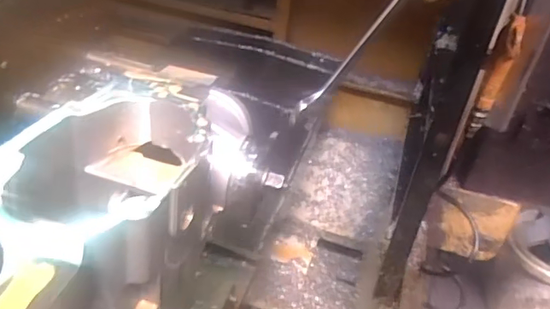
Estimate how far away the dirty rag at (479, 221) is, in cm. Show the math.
Edge pixels: (429, 207), (511, 231)
True size parallel to the image plane ≈ 18.1 cm
Apparent size = √((511 − 429)² + (231 − 207)²) = 85 px
Focal length ≈ 510 px
Depth = focal length × true size / apparent size = 510 × 18.1 / 85 = 108.6 cm
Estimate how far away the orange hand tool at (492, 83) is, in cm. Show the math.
Edge pixels: (522, 13), (470, 138)
True size parallel to the image plane ≈ 18.4 cm
Apparent size = √((522 − 470)² + (138 − 13)²) = 135 px
Depth = focal length × true size / apparent size = 510 × 18.4 / 135 = 69.5 cm
